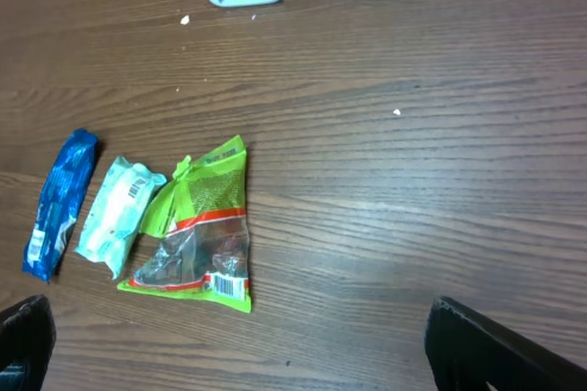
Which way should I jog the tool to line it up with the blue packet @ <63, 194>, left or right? left
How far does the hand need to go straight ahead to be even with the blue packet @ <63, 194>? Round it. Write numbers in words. thirty-five centimetres
